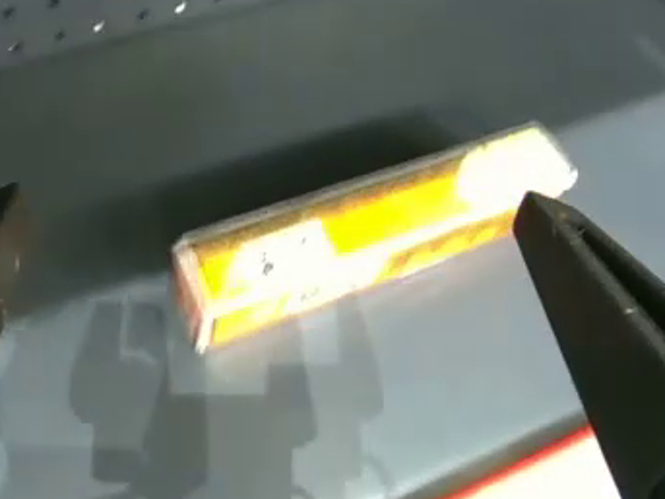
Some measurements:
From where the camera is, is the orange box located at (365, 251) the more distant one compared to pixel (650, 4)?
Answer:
No.
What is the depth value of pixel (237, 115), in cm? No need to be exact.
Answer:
~36 centimeters.
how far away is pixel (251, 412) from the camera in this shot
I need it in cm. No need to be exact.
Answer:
~28 centimeters.
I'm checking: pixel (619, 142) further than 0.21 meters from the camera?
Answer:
Yes.
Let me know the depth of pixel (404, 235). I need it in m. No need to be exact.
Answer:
~0.29 meters.
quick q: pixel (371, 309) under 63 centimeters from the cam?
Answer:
Yes.
